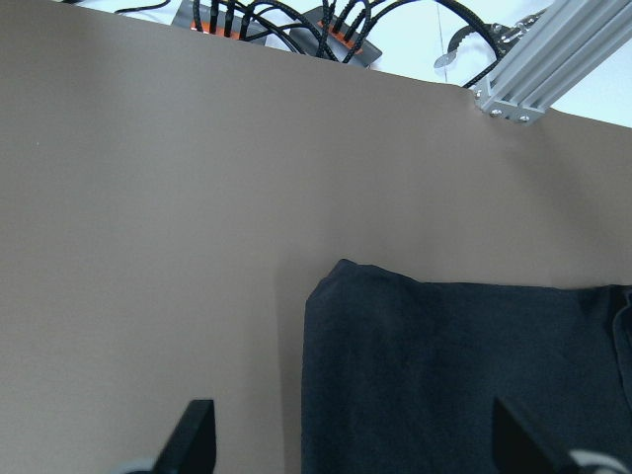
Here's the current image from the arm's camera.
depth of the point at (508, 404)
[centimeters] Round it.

13 cm.

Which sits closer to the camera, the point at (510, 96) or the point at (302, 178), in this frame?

The point at (302, 178).

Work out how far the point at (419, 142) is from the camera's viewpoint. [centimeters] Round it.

45 cm.

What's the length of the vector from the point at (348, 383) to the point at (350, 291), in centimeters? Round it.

7 cm.

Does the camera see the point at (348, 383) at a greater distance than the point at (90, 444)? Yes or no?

Yes.

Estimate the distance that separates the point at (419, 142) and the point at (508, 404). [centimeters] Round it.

35 cm.

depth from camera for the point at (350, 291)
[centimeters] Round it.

35 cm.

